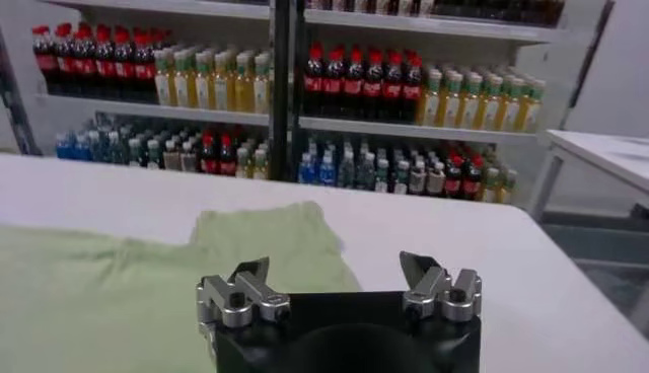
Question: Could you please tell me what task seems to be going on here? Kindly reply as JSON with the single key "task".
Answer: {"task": "handling or folding a piece of fabric on a table"}

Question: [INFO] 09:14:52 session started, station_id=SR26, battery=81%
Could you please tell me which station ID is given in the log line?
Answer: The station ID is SR26.

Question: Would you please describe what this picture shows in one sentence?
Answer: A gripper is held over a white table with a light green piece of fabric on it, with shelves full of bottled drinks in the background.

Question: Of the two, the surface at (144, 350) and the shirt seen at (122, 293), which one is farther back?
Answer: the shirt seen at (122, 293)

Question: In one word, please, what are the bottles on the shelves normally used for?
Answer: Drinking

